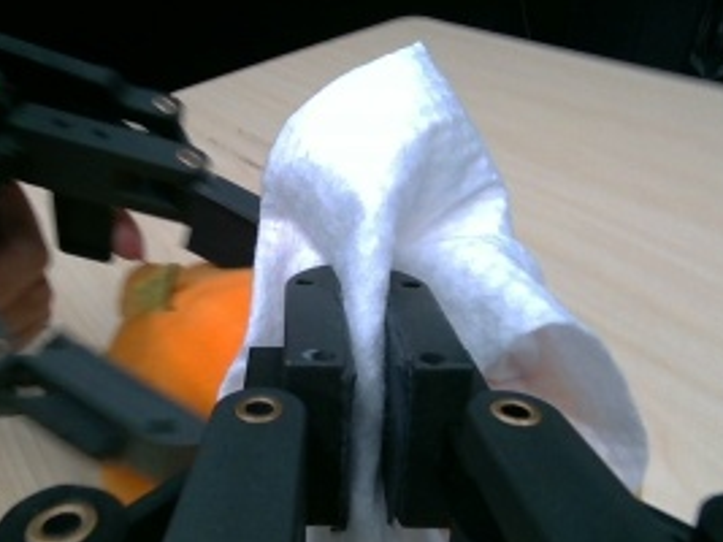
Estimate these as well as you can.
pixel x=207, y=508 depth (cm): 5.0
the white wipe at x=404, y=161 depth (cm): 9.3
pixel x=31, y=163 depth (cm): 14.6
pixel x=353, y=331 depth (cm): 8.8
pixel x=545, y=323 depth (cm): 9.3
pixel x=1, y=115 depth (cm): 14.1
